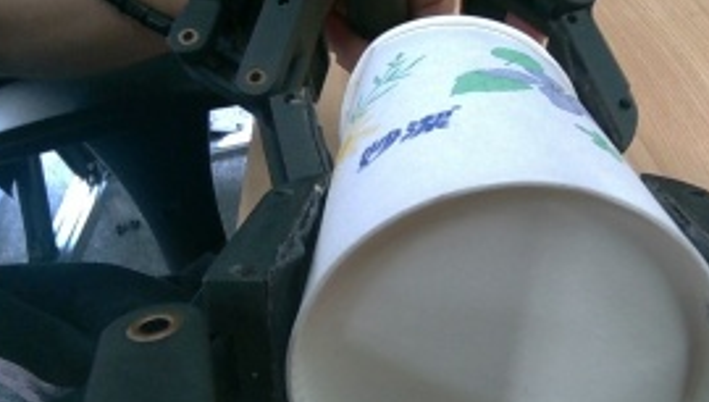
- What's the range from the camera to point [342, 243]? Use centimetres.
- Roughly 7.0 centimetres from the viewpoint.
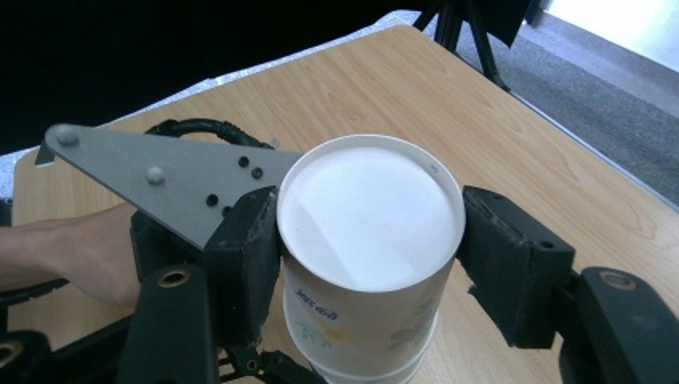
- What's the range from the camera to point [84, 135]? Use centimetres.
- Roughly 11.4 centimetres from the viewpoint.
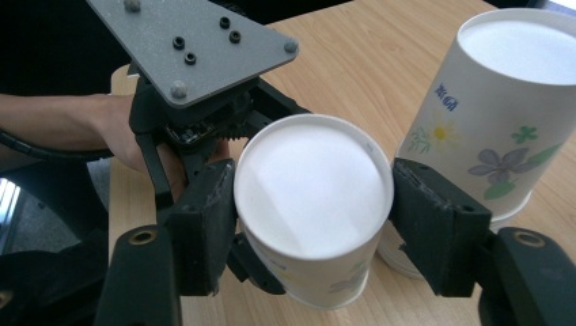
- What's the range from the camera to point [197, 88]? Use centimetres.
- Roughly 12.3 centimetres from the viewpoint.
